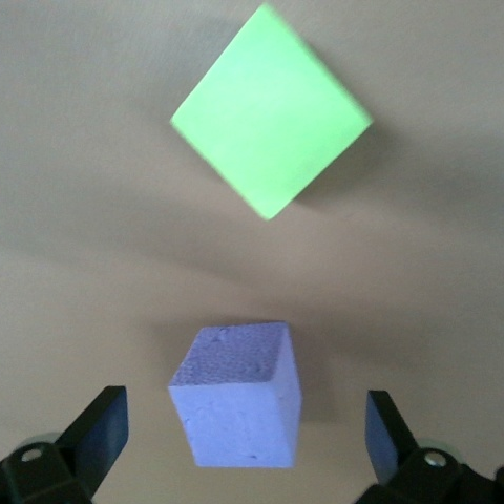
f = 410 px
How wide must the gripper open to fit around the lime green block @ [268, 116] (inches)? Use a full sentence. The breadth of the lime green block @ [268, 116] is about 2.4 in.
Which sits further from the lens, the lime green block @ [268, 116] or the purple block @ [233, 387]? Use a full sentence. Of the pair the purple block @ [233, 387] and the lime green block @ [268, 116], the one farther out is the purple block.
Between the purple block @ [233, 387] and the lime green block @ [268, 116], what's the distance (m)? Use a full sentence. Going straight from the purple block @ [233, 387] to the lime green block @ [268, 116] covers 0.138 m.
